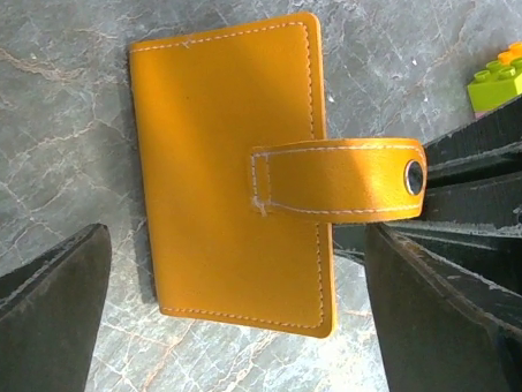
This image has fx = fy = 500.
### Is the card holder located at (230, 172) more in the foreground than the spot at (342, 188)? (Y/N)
N.

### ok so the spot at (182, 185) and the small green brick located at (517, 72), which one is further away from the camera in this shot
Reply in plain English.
Of the spot at (182, 185) and the small green brick located at (517, 72), the more remote from the camera is the small green brick located at (517, 72).

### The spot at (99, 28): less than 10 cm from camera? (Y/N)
N.

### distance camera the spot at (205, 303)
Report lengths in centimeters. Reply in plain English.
The spot at (205, 303) is at a depth of 18.5 cm.

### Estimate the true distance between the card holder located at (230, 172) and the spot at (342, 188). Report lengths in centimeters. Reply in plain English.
Between the card holder located at (230, 172) and the spot at (342, 188), the distance is 5.1 cm.

